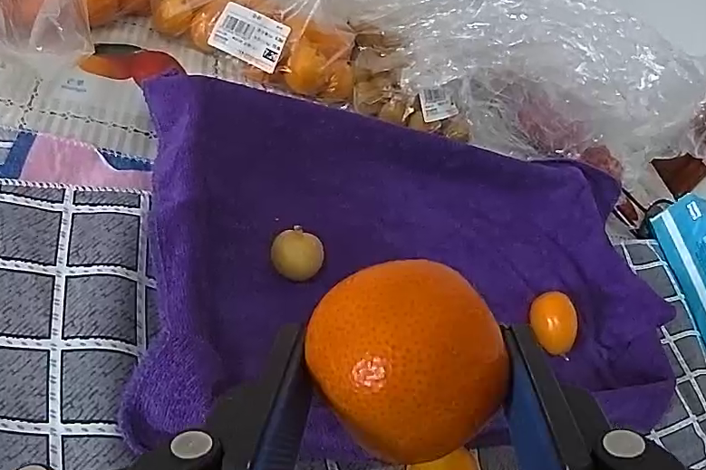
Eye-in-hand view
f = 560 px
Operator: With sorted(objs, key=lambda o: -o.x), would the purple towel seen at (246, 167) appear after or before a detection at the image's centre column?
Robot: after
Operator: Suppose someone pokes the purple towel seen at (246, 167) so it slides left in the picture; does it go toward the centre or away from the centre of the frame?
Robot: away from the centre
